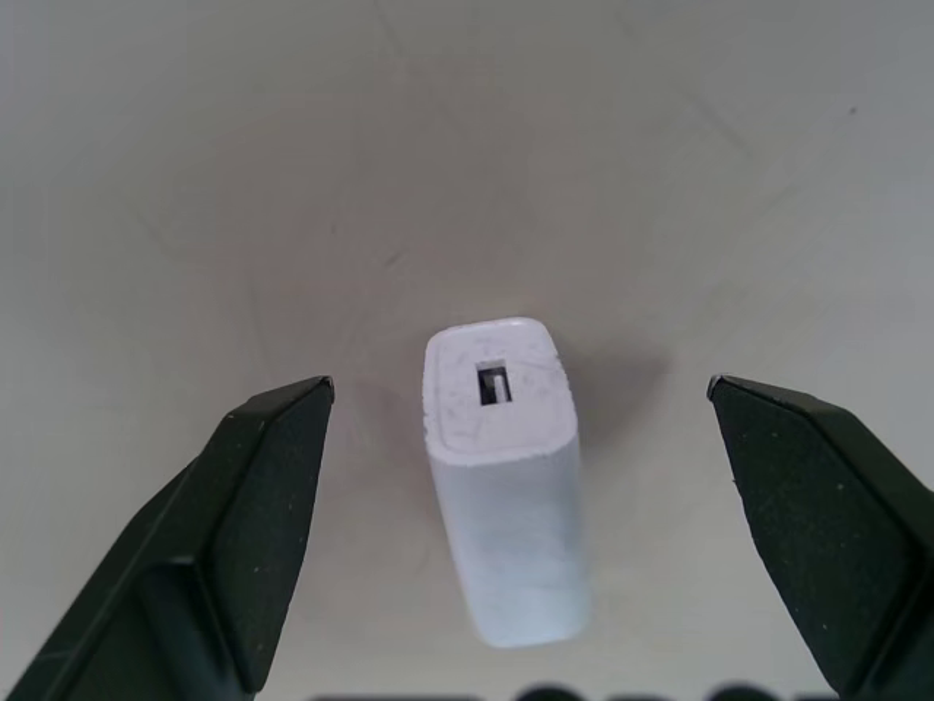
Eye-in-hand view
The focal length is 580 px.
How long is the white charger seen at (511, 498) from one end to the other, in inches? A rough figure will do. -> ~2 in
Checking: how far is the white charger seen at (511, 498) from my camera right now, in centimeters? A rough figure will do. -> ~9 cm
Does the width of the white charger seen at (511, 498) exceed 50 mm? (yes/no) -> no
